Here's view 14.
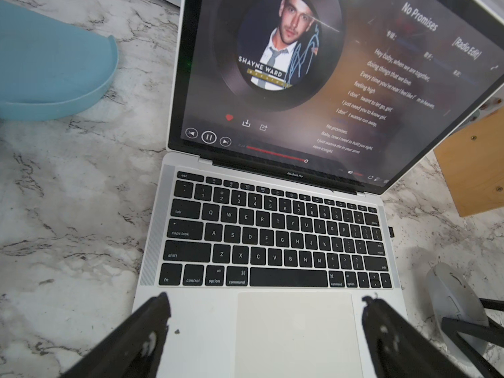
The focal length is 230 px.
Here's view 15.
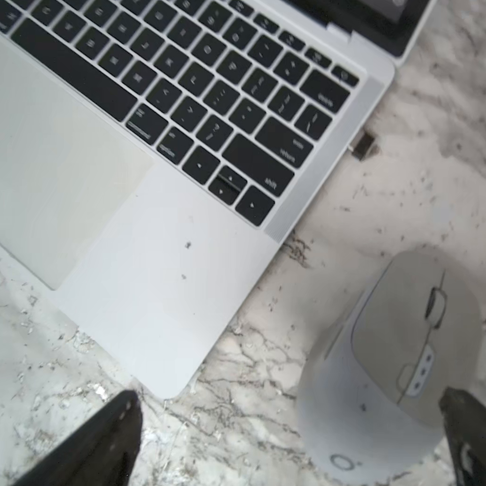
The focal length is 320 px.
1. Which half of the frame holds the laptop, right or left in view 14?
right
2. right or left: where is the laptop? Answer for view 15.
left
